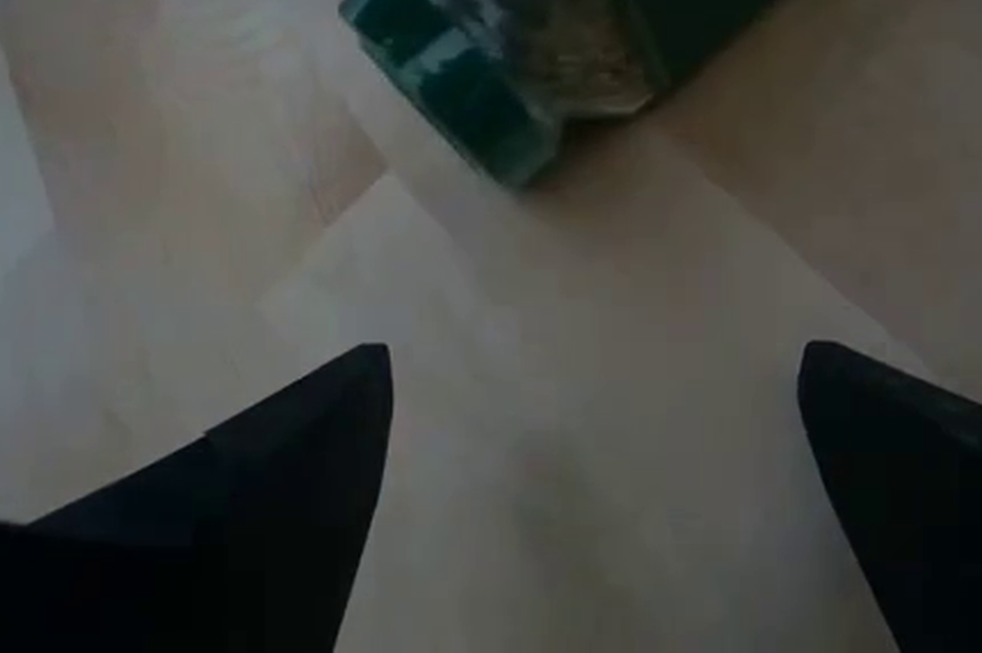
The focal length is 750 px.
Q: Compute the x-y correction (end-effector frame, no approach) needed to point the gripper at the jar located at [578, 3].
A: 3 mm to the left, 51 mm up
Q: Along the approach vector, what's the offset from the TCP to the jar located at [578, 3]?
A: 24 mm
